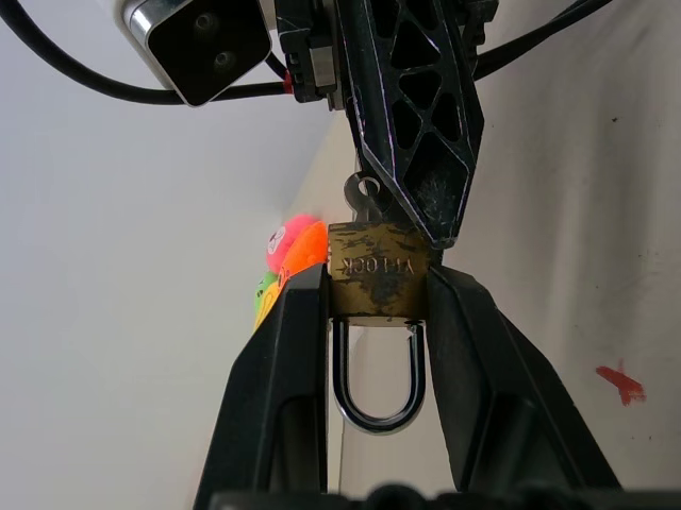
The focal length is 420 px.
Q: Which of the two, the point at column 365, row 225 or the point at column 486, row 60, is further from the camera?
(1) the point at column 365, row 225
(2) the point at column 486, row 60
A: 2
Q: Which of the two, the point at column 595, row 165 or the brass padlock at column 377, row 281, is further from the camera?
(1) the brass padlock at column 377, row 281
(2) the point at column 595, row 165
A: 2
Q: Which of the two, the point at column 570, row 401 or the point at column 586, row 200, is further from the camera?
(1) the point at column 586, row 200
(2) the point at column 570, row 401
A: 1
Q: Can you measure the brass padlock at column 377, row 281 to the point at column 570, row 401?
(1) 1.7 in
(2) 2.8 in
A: 1
